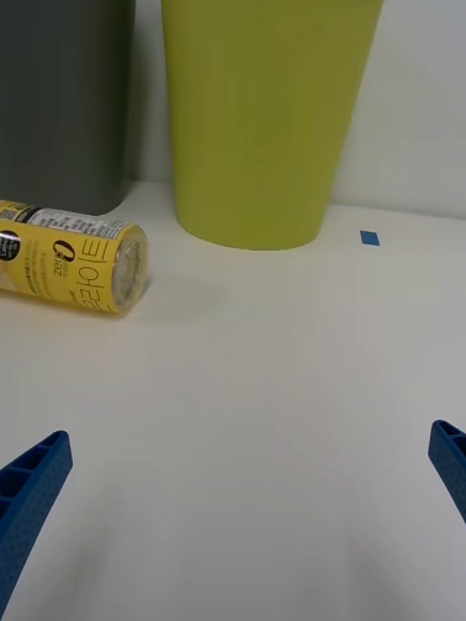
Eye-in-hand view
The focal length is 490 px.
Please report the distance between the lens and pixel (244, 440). 26.0 centimeters
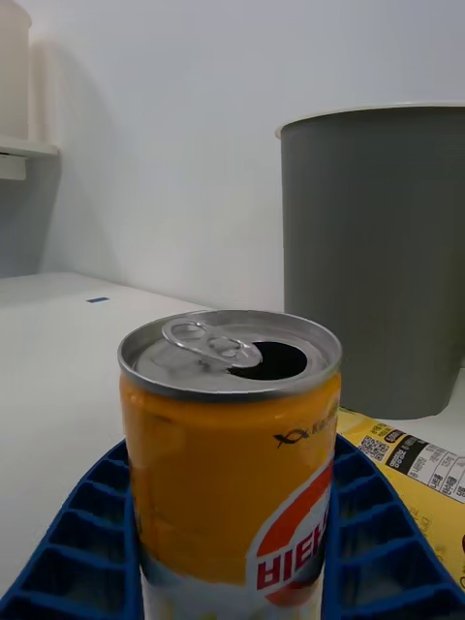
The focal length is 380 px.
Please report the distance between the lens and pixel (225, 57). 50.5 centimeters
